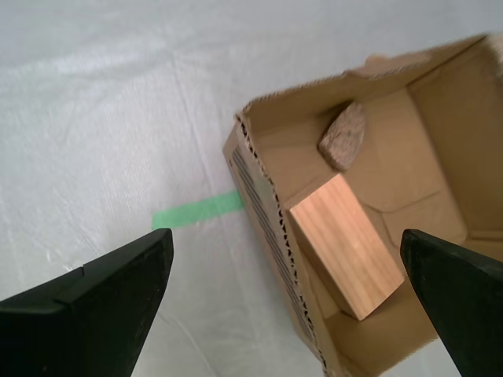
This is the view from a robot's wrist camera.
Longest side of the wooden block at pixel (338, 237) — how long?
1) 204mm 2) 119mm
2
Before the grasp: does the wooden block at pixel (338, 237) fit within a 30mm grip aperture?
1) No 2) Yes
1
